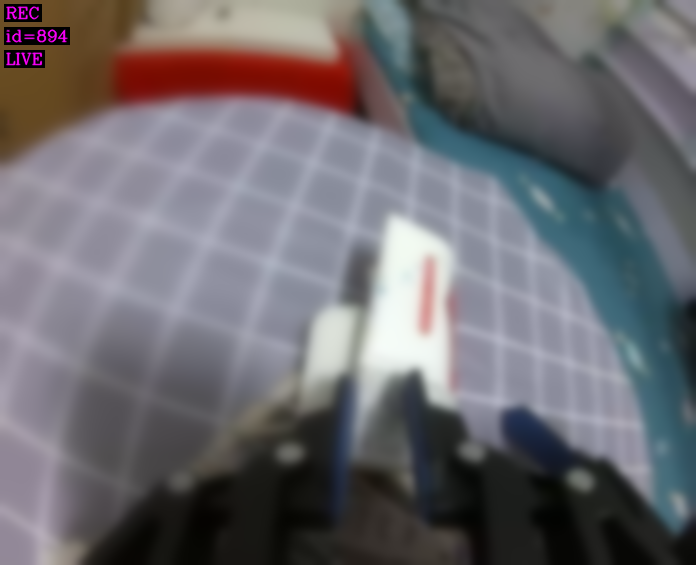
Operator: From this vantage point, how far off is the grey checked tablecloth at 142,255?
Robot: Approx. 0.152 m.
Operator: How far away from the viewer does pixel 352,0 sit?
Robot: Approx. 1.055 m.
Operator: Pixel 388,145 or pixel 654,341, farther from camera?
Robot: Pixel 654,341.
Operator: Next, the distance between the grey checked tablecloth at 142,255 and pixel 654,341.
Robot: Approx. 1.287 m.
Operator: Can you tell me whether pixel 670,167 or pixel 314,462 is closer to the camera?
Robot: Pixel 314,462.
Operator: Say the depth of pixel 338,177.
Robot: Approx. 0.219 m.
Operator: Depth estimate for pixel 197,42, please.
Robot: Approx. 0.830 m.
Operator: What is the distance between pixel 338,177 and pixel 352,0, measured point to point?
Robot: Approx. 1.316 m.
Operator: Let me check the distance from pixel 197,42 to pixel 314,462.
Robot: Approx. 1.171 m.
